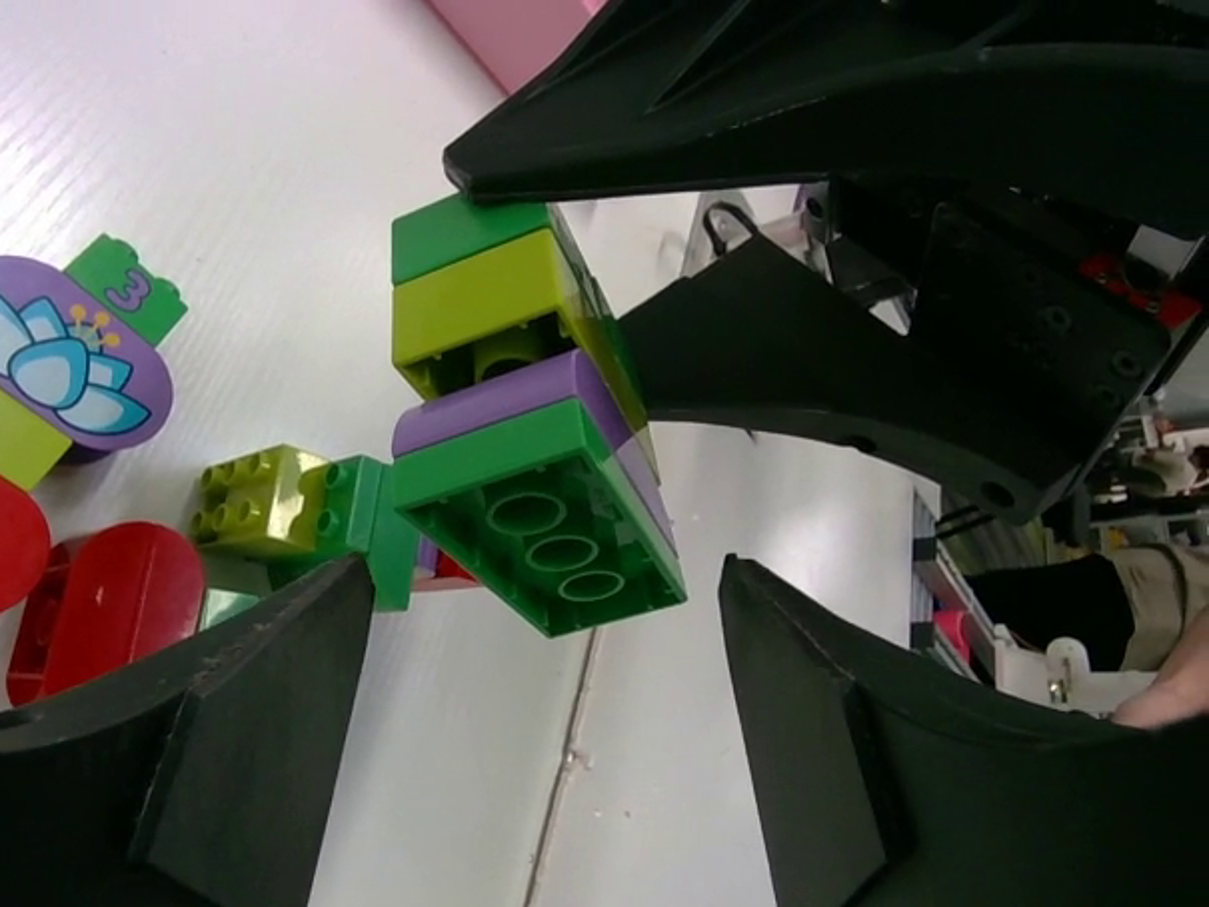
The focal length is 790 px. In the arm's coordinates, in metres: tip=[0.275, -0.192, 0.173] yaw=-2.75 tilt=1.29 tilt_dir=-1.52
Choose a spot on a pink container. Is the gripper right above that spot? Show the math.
Pink container: pixel (514, 38)
Spot straight below the gripper: (541, 577)
Error right in the image ≈ 0.124 m, after correcting for the viewing angle (in raw pixels, the point is left of the landing spot)
Error up in the image ≈ 0.311 m
Image right, in the arm's axes = (cos(yaw), sin(yaw)) = (cos(-2.75), sin(-2.75)) = (-0.924, -0.382)
Image up, in the arm's axes = (-sin(yaw), cos(yaw)) = (0.382, -0.924)
Move = error right · image right + error up · image up = 0.124 · (-0.924, -0.382) + 0.311 · (0.382, -0.924) = (0.004, -0.335) m
Target = tip + move = (0.275, -0.192) + (0.004, -0.335) = (0.279, -0.527) m
Distance to move = √(0.004² + (-0.335)²) = 0.335 m
Lined up (within 0.02 m)? 0.335 ≥ 0.02, so no
